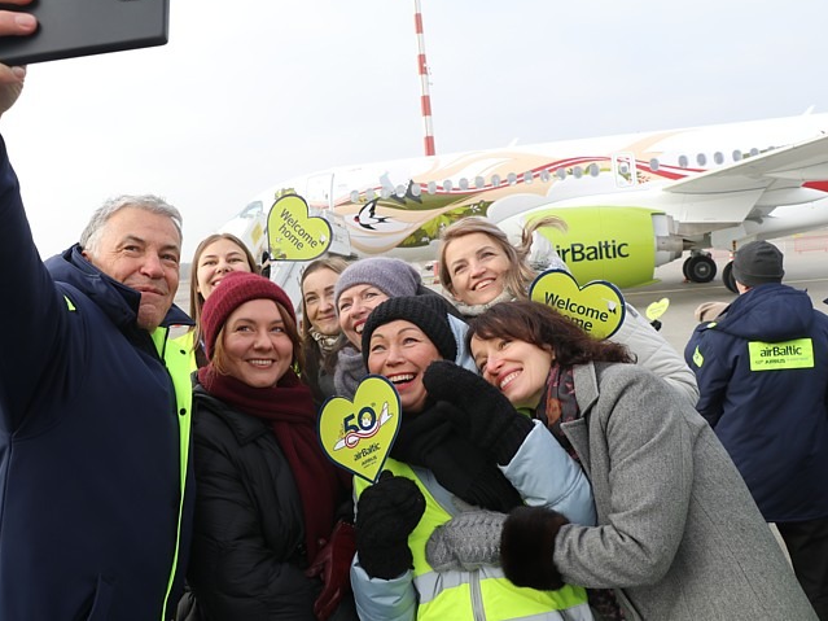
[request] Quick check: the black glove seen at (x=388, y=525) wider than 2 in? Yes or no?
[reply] Yes.
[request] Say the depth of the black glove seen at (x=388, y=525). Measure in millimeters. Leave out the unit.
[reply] 1087
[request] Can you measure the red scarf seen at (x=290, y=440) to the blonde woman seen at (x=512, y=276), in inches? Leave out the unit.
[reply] 30.0
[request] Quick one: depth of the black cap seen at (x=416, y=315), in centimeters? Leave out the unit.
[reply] 134.5
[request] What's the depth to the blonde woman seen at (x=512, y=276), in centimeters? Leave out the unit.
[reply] 175.3
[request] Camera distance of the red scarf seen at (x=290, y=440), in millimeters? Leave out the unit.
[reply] 1295
